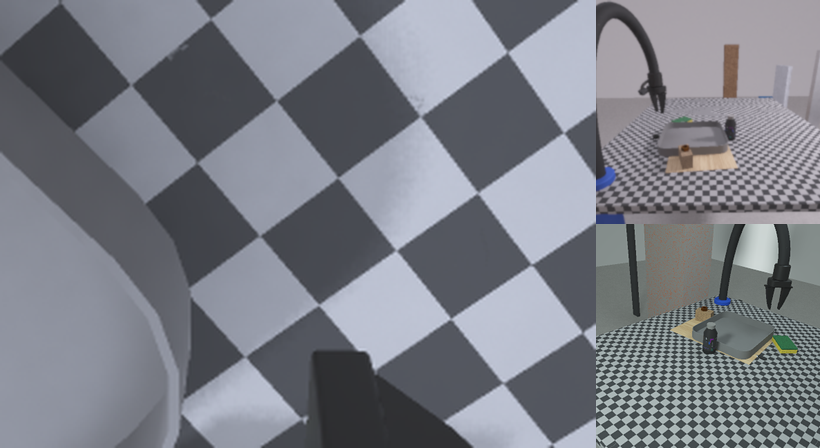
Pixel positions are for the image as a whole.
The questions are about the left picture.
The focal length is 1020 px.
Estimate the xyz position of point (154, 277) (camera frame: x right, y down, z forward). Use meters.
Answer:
(-0.027, 0.010, 0.191)

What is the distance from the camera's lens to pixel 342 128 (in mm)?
208

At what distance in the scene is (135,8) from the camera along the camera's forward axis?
0.198 m

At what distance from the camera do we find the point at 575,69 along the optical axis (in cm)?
20.6

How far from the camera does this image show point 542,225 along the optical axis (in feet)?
0.713

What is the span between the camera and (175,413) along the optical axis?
0.621ft

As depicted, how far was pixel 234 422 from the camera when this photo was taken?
232 mm

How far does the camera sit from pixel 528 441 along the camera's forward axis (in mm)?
237

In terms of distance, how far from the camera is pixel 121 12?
19.9 cm

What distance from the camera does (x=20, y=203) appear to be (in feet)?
0.681
